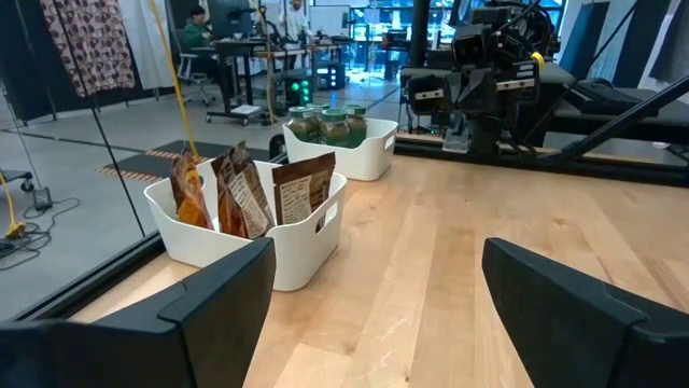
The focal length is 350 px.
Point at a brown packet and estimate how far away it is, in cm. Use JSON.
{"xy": [185, 181], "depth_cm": 36.6}
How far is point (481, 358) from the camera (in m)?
0.279
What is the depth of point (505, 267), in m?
0.094
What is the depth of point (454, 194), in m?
0.570
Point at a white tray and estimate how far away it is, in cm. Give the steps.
Location: (364, 161)
Opposite edges: (286, 149), (393, 149)
Apparent size = 393 - 286 = 107 px
Real size ≈ 20.2 cm
Distance from the camera = focal length · real size / apparent size = 350 · 20.2 / 107 = 66.1 cm
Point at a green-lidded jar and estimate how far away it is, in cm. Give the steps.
Location: (334, 127)
Opposite edges: (335, 109), (335, 146)
Apparent size = 146 - 109 = 37 px
Real size ≈ 6.7 cm
Distance from the camera = focal length · real size / apparent size = 350 · 6.7 / 37 = 63.4 cm
